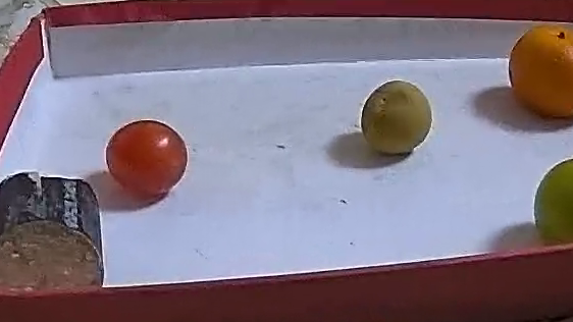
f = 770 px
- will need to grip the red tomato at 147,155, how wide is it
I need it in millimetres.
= 27
